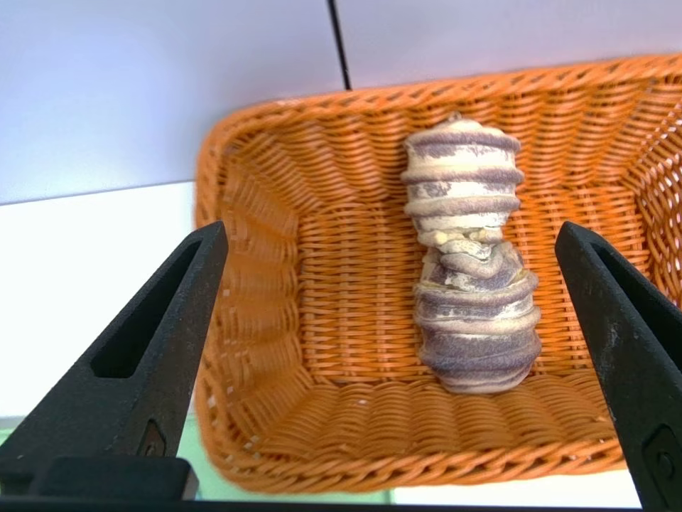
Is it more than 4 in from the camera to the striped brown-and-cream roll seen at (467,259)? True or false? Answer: True
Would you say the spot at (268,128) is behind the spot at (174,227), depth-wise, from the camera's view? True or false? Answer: False
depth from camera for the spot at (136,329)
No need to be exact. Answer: 3 in
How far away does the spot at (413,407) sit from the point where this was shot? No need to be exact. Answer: 10 in
